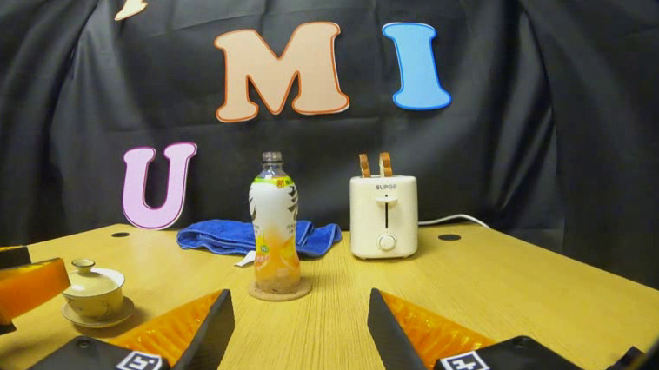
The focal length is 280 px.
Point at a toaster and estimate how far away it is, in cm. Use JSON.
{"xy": [384, 217], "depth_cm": 46.2}
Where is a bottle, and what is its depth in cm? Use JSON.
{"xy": [273, 227], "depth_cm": 34.4}
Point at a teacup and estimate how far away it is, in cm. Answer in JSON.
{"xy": [95, 287], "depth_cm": 20.6}
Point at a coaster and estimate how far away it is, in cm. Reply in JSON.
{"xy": [280, 290], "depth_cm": 35.3}
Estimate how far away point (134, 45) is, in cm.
80.4
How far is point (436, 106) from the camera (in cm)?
65.0
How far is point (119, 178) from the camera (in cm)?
83.7
